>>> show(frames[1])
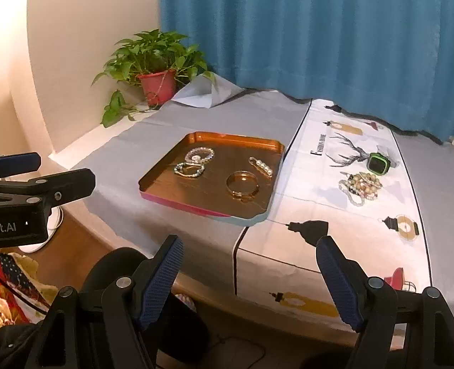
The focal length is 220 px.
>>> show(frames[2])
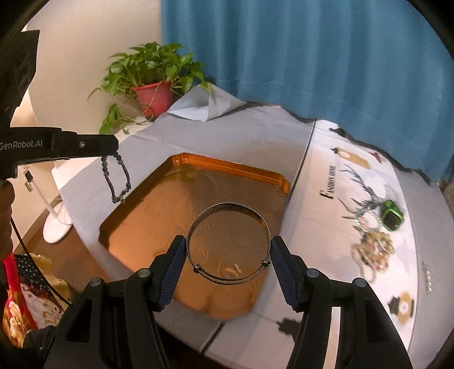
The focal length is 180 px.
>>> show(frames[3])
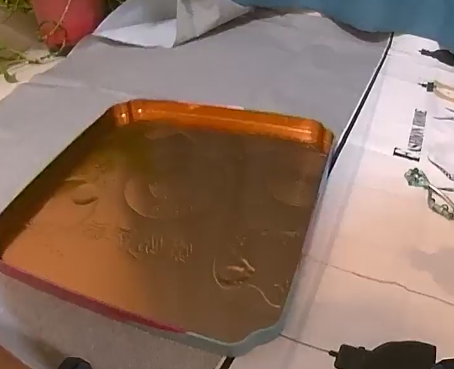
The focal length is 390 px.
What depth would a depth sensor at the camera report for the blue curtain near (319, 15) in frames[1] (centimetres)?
It's about 53.3 centimetres away.
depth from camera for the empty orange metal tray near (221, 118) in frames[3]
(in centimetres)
The empty orange metal tray near (221, 118) in frames[3] sits about 42.2 centimetres away.
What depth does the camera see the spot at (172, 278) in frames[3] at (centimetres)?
26.8 centimetres.
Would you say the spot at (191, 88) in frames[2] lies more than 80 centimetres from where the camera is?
Nope
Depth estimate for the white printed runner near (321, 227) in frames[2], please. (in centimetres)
Depth: 24.5 centimetres.
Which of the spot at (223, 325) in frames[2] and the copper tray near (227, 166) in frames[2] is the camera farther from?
That would be the copper tray near (227, 166) in frames[2].
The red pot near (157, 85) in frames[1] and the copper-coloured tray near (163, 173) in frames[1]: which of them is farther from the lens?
That would be the red pot.
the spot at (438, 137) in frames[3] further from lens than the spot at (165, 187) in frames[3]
Yep
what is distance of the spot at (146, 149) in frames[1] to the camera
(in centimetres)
Roughly 54.7 centimetres.
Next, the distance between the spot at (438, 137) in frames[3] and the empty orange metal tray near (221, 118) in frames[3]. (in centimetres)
Roughly 24.8 centimetres.
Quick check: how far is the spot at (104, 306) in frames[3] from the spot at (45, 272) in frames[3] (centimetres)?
It's about 7.3 centimetres.
